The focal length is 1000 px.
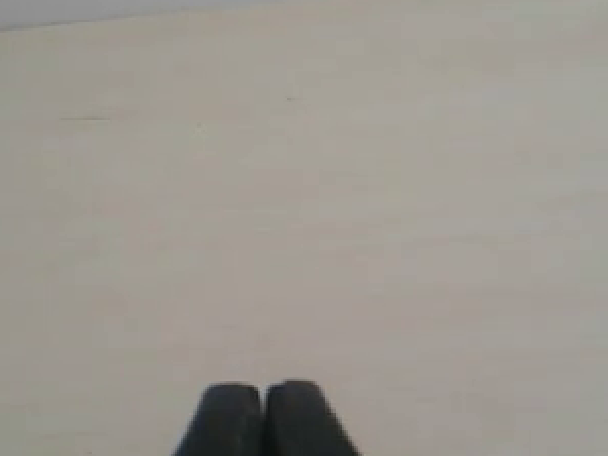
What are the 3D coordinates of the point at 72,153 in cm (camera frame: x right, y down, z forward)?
(-12.2, -3.9, 52.0)

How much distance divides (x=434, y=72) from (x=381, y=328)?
221 mm

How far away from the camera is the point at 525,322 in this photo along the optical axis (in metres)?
0.401

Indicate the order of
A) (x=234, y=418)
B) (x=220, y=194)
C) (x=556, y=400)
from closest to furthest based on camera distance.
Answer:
(x=234, y=418)
(x=556, y=400)
(x=220, y=194)

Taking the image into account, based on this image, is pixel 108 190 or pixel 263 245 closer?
pixel 263 245

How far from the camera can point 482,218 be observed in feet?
1.504

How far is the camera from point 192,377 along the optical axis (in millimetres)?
383

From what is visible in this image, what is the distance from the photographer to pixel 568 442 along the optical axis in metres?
0.351

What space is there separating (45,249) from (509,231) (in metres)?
0.209

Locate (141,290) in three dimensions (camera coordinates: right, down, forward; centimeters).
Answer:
(-7.0, 2.7, 42.7)

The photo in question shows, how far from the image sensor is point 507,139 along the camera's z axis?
51.2cm

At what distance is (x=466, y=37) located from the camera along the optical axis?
2.000 ft

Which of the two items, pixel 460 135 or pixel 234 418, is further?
pixel 460 135

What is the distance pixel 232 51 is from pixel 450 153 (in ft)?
0.567

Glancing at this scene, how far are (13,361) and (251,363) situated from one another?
0.310 feet

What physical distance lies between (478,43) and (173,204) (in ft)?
0.761

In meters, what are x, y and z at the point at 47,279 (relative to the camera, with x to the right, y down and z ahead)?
(-0.112, 0.023, 0.434)

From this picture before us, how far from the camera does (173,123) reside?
0.541 meters

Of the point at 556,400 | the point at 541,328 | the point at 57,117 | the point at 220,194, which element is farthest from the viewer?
the point at 57,117

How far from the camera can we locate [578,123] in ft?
1.714

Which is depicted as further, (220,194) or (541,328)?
(220,194)

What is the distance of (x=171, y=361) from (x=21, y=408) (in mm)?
59

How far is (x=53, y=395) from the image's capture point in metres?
0.378
